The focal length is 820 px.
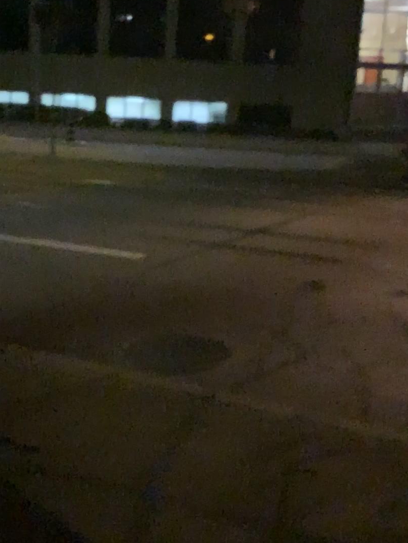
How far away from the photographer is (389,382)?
4.85m

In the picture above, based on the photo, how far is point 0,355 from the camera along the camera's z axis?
4651 millimetres

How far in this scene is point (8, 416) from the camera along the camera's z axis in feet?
12.2

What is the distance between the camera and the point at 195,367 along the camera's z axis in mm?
4730

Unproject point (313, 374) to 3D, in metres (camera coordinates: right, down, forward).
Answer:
(0.63, 0.60, 4.84)

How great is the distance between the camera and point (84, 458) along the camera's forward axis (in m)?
3.28

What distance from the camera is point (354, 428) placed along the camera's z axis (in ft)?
13.1

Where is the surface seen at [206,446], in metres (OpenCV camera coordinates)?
(0.01, 0.74, 3.51)

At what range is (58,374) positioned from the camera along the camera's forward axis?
4383 mm

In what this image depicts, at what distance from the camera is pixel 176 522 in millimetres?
2792

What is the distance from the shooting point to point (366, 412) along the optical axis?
4251mm
